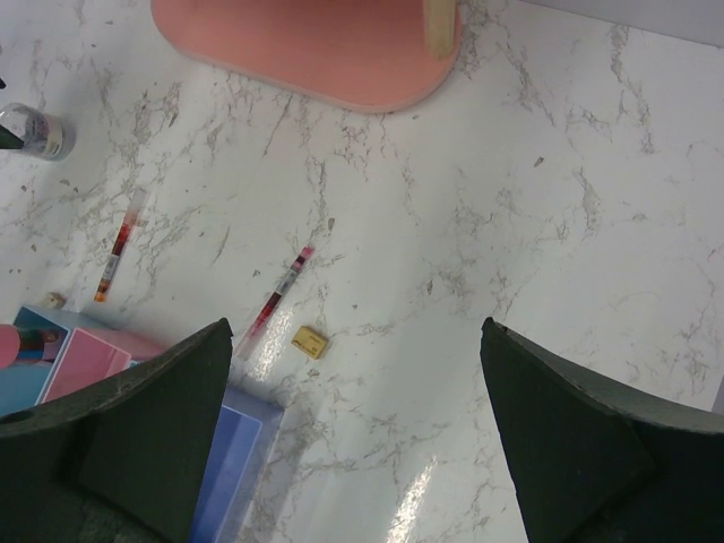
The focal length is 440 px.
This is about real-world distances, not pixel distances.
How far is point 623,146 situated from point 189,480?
497 millimetres

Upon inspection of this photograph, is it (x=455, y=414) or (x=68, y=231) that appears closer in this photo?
(x=455, y=414)

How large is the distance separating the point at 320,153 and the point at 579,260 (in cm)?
30.0

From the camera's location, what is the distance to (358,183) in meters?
0.493

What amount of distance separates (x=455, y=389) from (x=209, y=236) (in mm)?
321

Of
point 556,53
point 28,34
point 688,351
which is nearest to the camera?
point 688,351

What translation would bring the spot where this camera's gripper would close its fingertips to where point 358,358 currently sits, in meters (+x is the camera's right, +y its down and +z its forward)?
(0.000, 0.068, 0.311)

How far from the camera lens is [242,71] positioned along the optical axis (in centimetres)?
52.5

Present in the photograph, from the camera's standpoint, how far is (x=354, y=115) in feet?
1.669

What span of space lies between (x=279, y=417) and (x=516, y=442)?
1.207 feet

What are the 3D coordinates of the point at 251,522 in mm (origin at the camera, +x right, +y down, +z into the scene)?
(-111, 256, 450)

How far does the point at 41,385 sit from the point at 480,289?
508 millimetres

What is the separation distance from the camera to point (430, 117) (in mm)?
492

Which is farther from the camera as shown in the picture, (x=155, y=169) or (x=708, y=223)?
(x=155, y=169)

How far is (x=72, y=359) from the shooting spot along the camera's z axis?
447mm

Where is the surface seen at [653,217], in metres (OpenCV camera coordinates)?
(0.291, -0.054, 0.434)

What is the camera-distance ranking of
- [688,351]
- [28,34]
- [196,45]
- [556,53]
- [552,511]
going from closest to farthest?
[552,511] → [688,351] → [556,53] → [196,45] → [28,34]

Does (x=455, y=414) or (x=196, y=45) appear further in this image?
(x=196, y=45)

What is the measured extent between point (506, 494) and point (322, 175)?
0.377 metres

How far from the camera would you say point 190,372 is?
11.4 cm

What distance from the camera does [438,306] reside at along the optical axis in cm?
45.5

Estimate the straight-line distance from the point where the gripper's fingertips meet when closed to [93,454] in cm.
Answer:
8.8

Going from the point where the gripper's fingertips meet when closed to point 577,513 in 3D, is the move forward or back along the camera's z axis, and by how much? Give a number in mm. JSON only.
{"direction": "back", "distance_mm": 65}

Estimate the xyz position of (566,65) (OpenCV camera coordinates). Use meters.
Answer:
(0.224, -0.225, 0.476)

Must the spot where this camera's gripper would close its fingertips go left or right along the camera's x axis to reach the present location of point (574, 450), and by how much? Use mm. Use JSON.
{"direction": "right", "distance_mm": 43}

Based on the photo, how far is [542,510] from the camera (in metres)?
0.100

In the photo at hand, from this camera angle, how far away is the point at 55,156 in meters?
0.565
